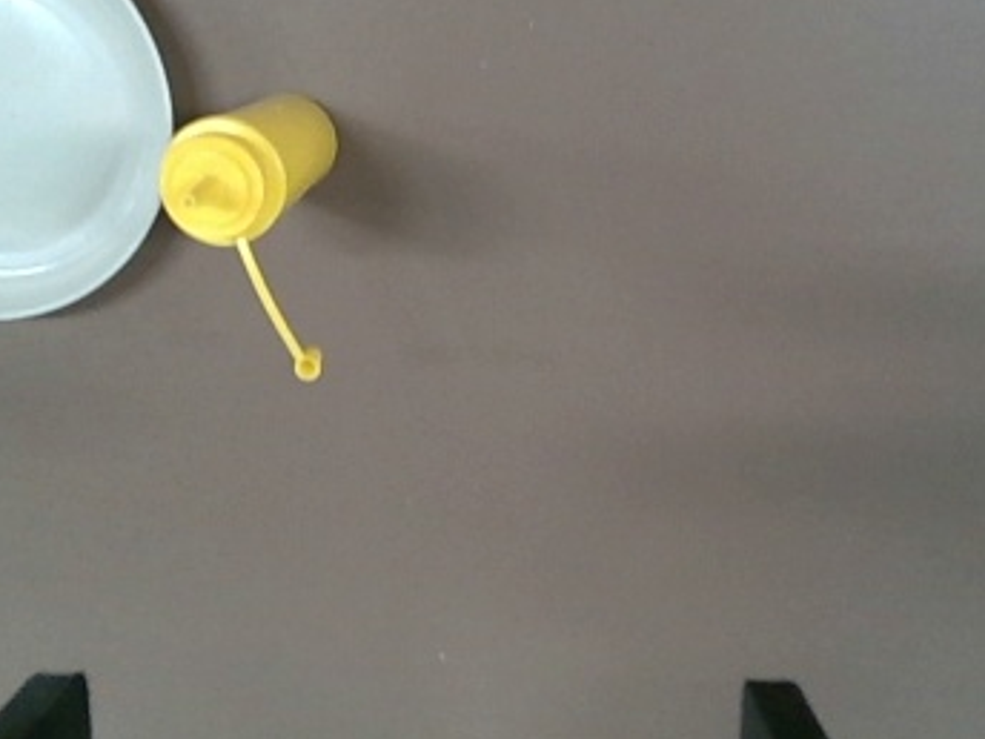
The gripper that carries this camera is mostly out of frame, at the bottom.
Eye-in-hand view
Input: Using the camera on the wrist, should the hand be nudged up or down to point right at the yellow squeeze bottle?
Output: up
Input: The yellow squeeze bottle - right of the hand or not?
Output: no
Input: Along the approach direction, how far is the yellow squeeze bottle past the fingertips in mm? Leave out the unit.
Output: 249
